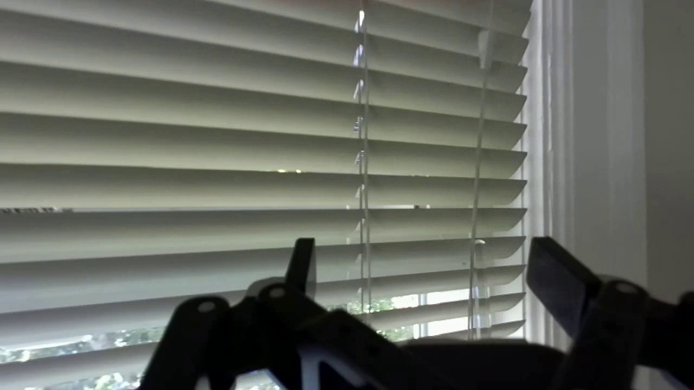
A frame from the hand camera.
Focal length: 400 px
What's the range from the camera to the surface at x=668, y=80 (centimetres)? Roughly 33.5 cm.
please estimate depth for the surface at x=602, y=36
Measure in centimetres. It's about 29.5 cm away.
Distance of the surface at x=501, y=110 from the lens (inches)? The camera is 11.8 in from the surface at x=501, y=110.
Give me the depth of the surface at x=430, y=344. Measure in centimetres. Around 9.5 cm.
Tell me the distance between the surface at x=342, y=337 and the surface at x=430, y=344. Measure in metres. roughly 0.023 m
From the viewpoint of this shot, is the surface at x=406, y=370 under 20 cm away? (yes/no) Yes.
